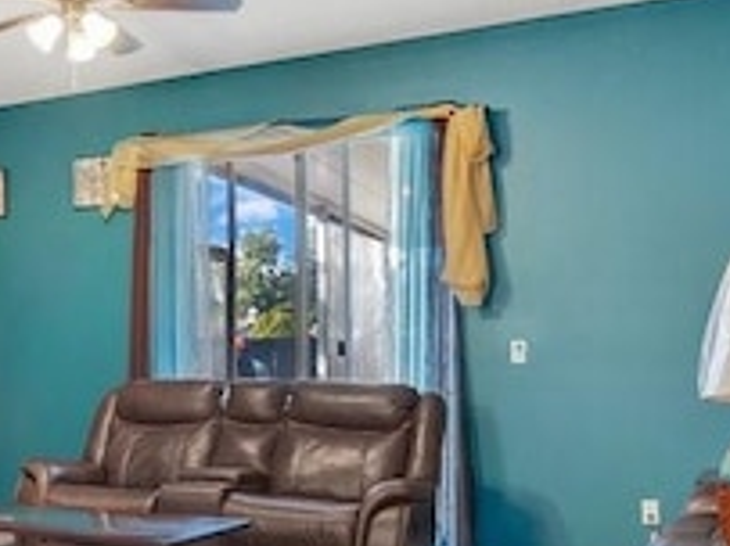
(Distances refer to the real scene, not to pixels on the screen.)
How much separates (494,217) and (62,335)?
256cm

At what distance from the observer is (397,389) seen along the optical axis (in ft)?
16.2

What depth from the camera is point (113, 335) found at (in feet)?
20.1

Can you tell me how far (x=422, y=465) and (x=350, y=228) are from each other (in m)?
1.53

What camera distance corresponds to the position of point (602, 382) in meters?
5.25

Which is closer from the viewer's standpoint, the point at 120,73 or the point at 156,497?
the point at 156,497

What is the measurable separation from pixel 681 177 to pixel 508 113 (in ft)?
2.65

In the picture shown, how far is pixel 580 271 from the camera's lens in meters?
5.33

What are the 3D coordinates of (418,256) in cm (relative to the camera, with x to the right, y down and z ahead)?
(22, -7, 547)

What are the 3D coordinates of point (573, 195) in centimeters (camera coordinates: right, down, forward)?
(89, -33, 536)

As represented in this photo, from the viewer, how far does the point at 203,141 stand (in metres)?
5.87

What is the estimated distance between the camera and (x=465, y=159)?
536 centimetres

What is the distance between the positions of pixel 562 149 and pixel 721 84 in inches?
26.1

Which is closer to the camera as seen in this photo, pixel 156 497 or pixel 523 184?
pixel 156 497

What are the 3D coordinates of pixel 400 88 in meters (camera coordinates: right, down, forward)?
(0.13, -0.90, 5.64)

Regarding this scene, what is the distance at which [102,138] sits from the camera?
6.22m

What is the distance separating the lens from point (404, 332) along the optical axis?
18.0ft

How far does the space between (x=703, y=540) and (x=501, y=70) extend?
2.66 m

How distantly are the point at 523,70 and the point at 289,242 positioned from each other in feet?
4.58

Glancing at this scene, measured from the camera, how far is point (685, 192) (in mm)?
5207
